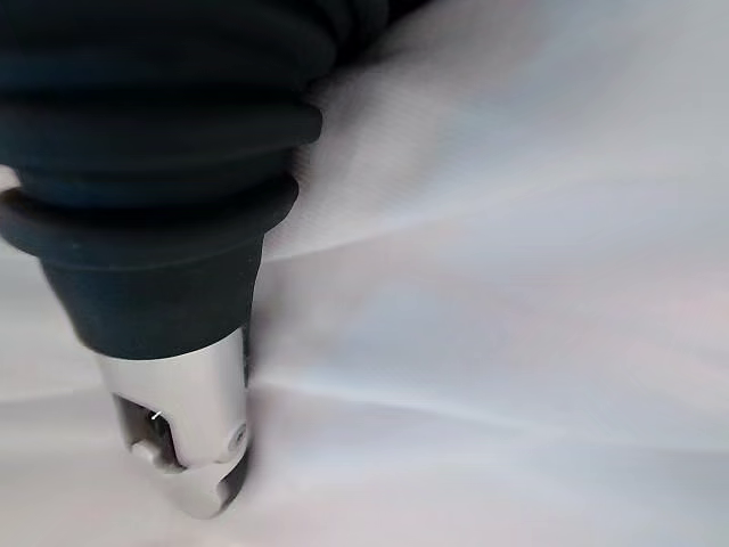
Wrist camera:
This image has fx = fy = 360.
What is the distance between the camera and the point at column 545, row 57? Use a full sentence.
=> Measured from the camera, the point at column 545, row 57 is 6.8 cm away.
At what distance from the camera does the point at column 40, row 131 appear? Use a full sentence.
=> Measured from the camera, the point at column 40, row 131 is 4.0 cm away.
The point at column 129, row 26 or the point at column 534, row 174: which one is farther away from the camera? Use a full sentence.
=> Seen from the camera, of the point at column 129, row 26 and the point at column 534, row 174 the further one is the point at column 534, row 174.
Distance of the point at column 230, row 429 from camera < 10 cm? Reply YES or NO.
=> YES
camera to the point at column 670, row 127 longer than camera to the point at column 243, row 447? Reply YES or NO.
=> NO
